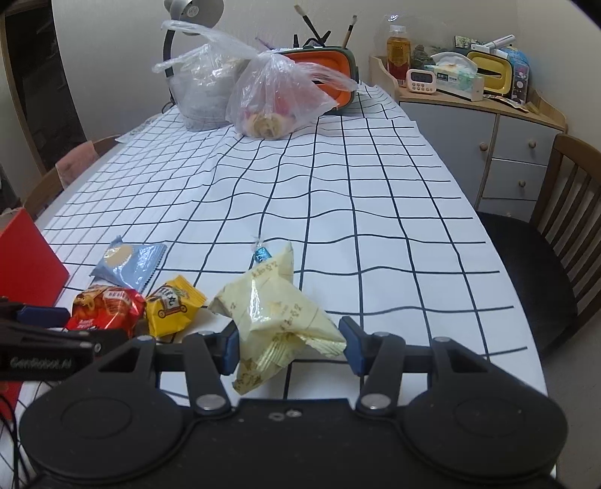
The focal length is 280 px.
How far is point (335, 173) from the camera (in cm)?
34.6
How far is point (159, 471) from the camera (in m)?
0.03
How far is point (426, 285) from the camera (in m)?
0.20
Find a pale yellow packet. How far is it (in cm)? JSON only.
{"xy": [274, 312], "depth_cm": 12.2}
